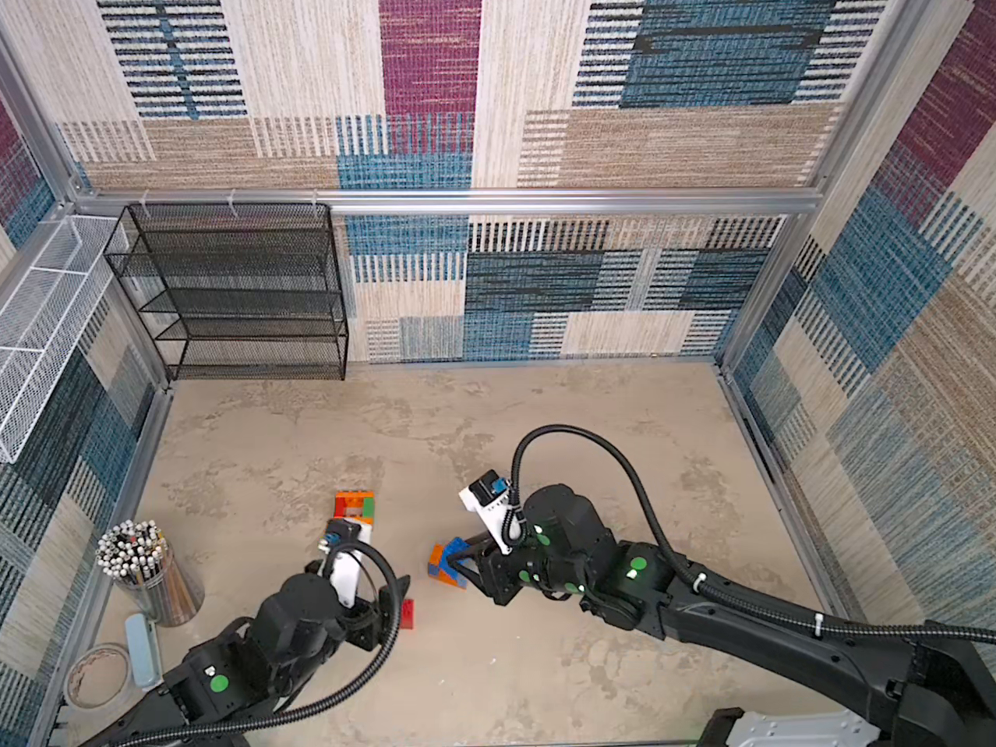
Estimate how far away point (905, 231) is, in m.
0.807
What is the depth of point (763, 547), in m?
0.974
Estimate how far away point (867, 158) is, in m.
0.877
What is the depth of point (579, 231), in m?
1.047
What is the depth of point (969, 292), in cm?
71.0
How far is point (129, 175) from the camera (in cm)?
93.6
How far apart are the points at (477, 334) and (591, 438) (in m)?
0.550
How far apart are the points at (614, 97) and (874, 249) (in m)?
0.440
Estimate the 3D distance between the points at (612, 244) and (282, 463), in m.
0.722
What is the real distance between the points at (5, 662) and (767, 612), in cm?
92.5
